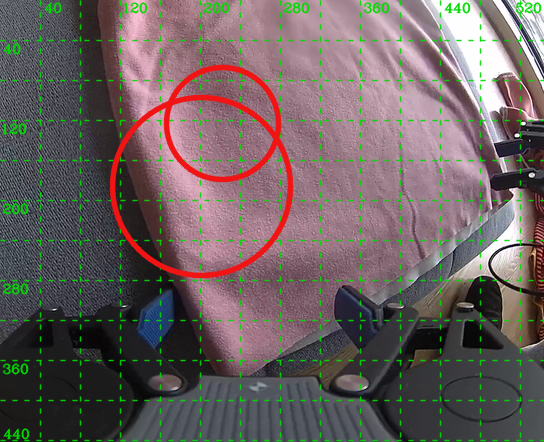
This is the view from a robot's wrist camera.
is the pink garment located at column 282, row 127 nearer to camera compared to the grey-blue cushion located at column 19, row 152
no

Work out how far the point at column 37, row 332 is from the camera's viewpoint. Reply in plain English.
Estimated at 7.1 cm.

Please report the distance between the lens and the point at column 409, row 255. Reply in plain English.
About 22.4 cm.

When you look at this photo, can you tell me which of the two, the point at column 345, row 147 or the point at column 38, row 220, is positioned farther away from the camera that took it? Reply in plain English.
The point at column 345, row 147 is the more distant one.

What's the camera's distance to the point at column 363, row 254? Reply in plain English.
The point at column 363, row 254 sits about 20.3 cm away.

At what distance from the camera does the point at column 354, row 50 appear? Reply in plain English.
About 22.5 cm.

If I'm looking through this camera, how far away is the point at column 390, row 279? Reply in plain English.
21.4 cm, roughly.

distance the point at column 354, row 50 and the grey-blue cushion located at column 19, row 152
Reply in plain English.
My estimate is 24.8 cm.

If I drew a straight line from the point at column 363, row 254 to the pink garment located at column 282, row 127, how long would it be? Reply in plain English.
They're about 9.8 cm apart.

